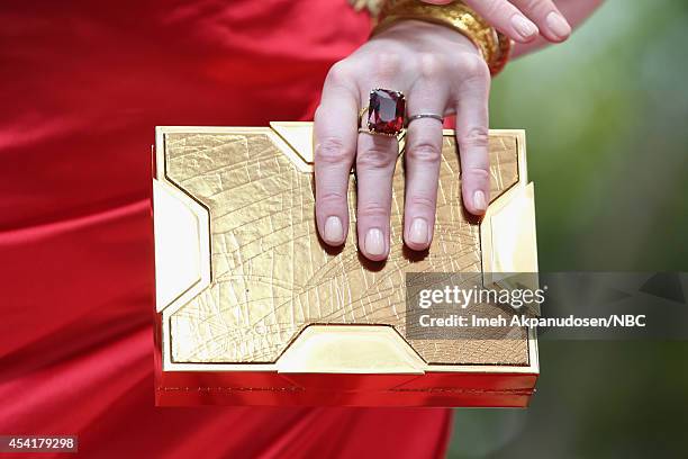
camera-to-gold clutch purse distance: 576mm
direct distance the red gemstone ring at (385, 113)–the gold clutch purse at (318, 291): 87mm
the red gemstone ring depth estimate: 579mm
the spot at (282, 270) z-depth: 577mm
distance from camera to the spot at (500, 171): 605mm
